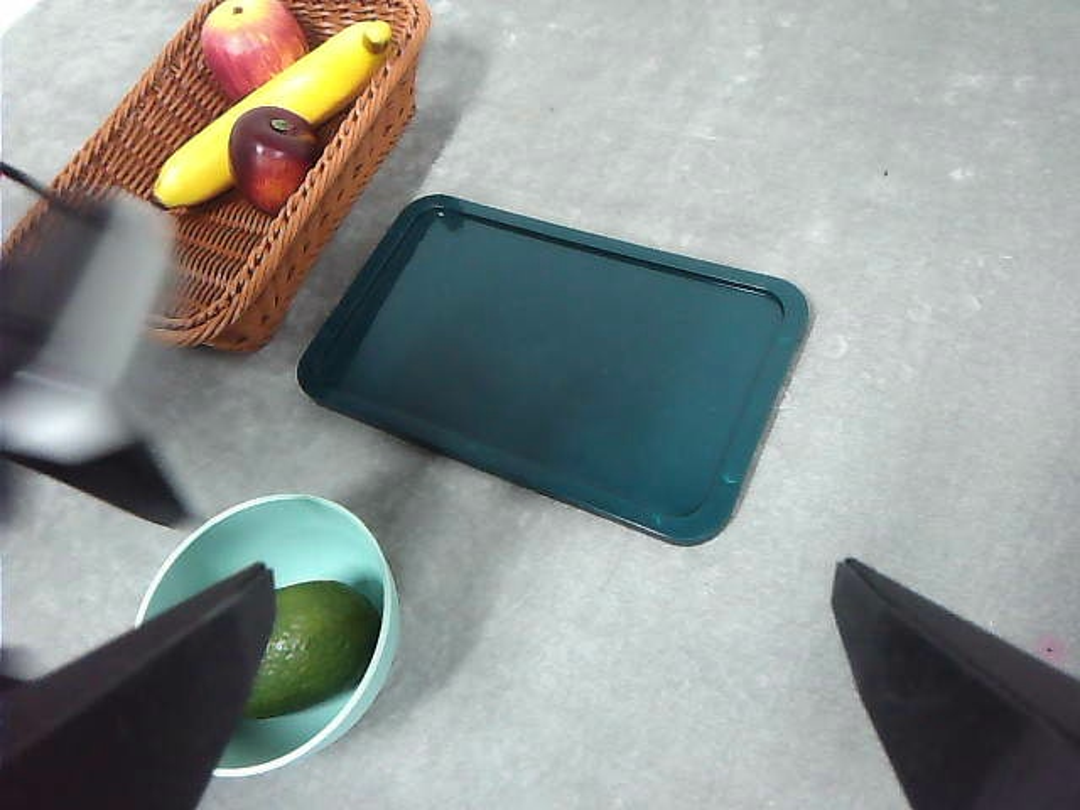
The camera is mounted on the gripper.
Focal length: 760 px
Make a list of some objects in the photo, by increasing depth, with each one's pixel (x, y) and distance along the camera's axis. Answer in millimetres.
green avocado: [321, 642]; 330 mm
light green bowl: [302, 539]; 386 mm
dark green tray: [637, 385]; 412 mm
red apple: [272, 149]; 465 mm
yellow banana: [326, 80]; 495 mm
brown wicker basket: [240, 269]; 505 mm
red apple: [245, 44]; 518 mm

